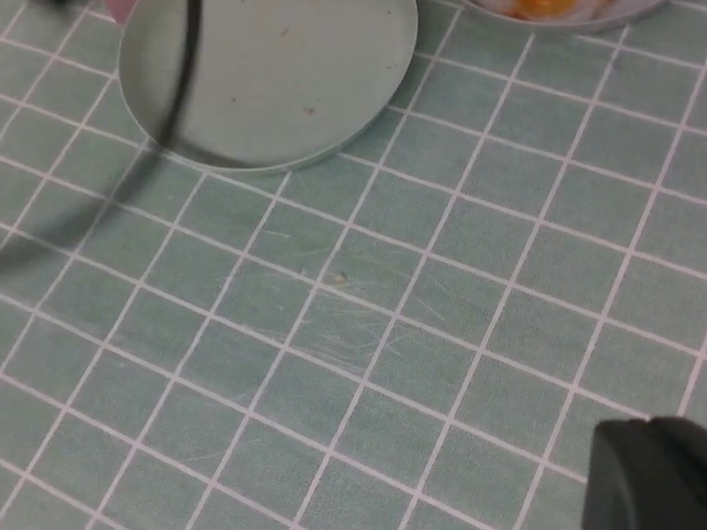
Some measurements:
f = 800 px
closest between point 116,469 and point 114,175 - point 116,469
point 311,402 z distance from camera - 0.420 m
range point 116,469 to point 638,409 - 0.267 m
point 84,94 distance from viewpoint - 0.534 m
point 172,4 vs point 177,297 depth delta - 0.077 m
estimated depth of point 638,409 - 0.393 m
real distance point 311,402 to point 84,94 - 0.268 m
